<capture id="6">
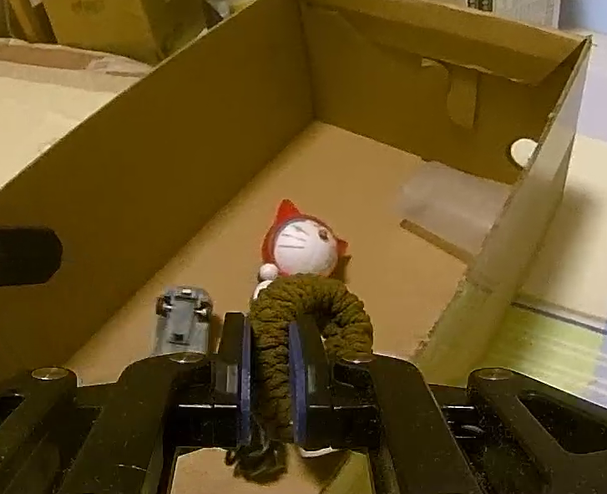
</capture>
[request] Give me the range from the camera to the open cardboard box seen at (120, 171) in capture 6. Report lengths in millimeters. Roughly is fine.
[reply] 340
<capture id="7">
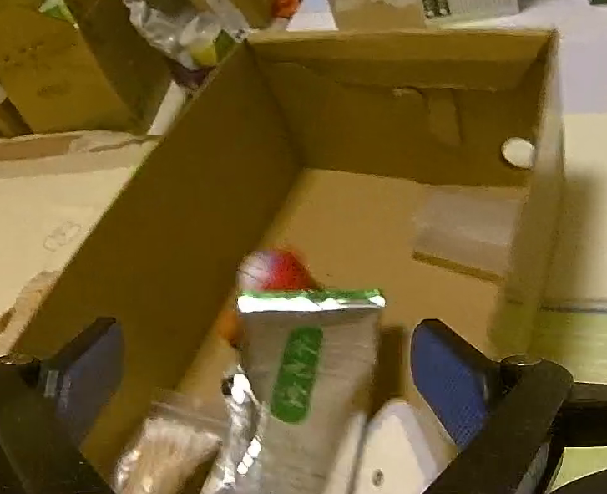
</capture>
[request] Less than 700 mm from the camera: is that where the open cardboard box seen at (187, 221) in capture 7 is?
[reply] Yes.
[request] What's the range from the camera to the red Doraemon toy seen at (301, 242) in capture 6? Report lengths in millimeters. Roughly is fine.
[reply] 347
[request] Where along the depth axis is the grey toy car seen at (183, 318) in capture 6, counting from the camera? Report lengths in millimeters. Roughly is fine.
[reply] 339
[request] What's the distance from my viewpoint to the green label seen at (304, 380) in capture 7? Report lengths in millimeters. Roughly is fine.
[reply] 302
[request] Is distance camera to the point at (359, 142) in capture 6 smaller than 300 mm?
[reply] No.
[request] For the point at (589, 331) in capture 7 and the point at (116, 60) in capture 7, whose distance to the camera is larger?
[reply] point at (116, 60) in capture 7
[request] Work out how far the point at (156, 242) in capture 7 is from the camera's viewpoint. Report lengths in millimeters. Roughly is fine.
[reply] 359
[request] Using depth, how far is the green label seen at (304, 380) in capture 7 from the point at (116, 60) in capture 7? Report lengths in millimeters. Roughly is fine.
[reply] 970
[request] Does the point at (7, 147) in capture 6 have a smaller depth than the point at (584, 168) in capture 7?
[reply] No.
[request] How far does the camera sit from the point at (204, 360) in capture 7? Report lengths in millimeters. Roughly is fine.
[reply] 399
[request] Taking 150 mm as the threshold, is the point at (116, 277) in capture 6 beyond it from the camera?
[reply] Yes.
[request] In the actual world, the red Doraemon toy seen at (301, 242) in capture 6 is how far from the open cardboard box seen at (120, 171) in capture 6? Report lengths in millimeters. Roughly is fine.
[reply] 110
